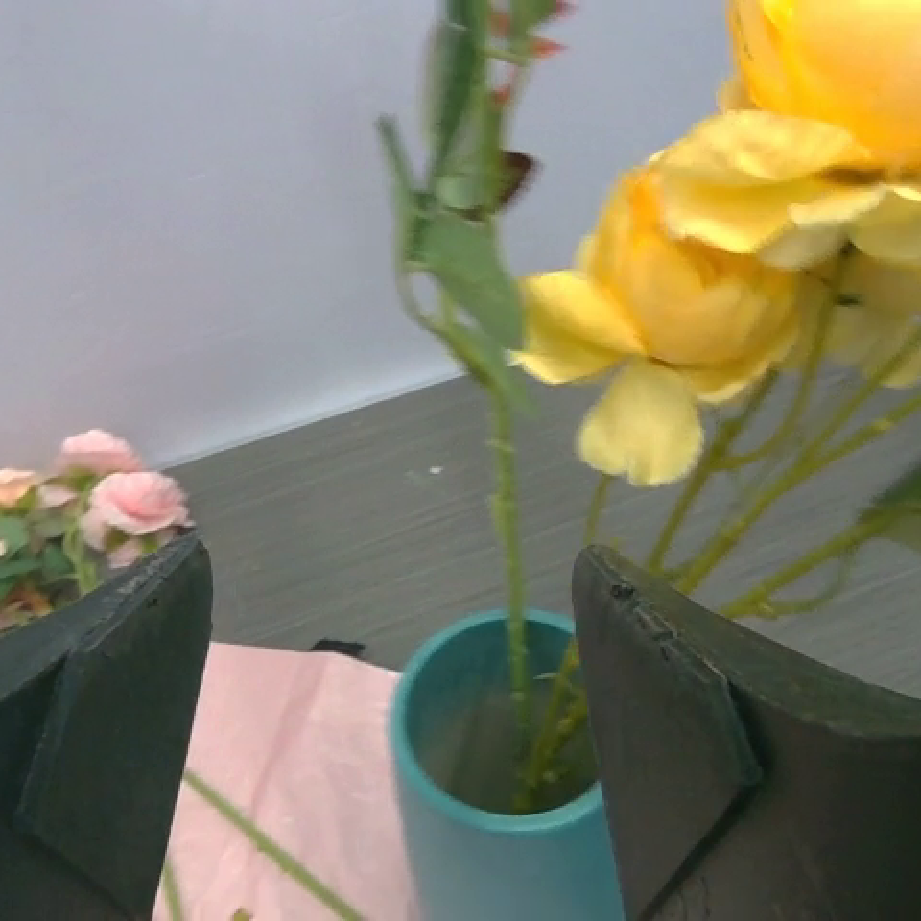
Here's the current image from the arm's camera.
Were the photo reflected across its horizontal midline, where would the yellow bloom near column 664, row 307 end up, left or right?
right
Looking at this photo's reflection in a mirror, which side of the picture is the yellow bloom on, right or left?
left
